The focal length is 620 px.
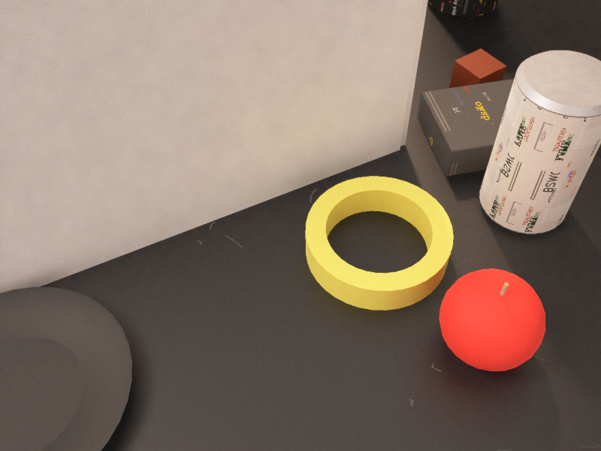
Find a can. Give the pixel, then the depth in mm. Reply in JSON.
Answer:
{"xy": [544, 141], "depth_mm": 399}

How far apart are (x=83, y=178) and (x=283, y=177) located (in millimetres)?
154

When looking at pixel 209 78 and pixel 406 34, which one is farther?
pixel 406 34

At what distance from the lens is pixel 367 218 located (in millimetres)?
483

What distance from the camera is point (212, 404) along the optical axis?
38.9 cm

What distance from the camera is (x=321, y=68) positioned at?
1.393ft

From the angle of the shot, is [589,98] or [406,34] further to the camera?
[406,34]

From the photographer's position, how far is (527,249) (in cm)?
46.2

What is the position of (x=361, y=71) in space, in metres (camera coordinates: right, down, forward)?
(0.044, -0.109, 0.444)

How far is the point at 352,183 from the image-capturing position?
0.474 meters

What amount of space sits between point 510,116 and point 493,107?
11.1 centimetres

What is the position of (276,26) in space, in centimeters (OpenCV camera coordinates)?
(-1.5, -12.2, 38.3)

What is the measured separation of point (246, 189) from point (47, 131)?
15.8 centimetres

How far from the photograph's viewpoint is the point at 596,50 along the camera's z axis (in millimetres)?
896

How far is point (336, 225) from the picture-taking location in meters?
0.479

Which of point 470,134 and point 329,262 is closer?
point 329,262

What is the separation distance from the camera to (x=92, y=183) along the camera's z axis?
0.403 meters

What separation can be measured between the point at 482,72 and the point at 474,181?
10.7cm
